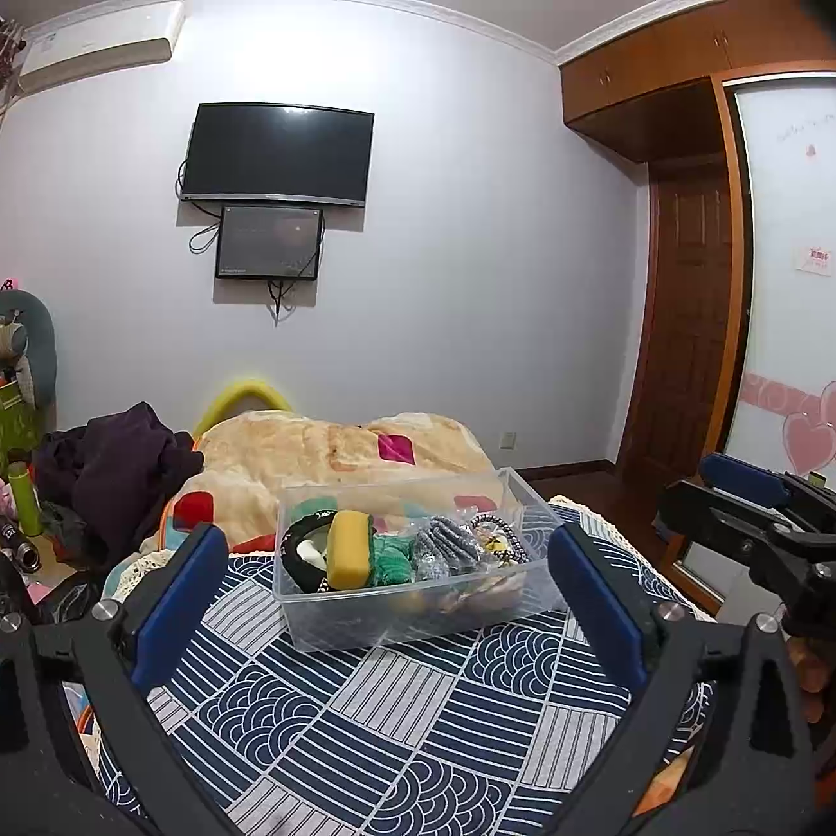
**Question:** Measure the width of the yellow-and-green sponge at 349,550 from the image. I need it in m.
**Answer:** 0.031

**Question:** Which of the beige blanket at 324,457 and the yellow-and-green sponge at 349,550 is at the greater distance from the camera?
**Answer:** beige blanket

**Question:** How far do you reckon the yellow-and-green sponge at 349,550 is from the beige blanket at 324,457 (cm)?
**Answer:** 56.6

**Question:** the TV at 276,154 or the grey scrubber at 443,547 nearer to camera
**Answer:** grey scrubber

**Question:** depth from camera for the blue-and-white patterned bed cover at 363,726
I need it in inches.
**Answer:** 8.5

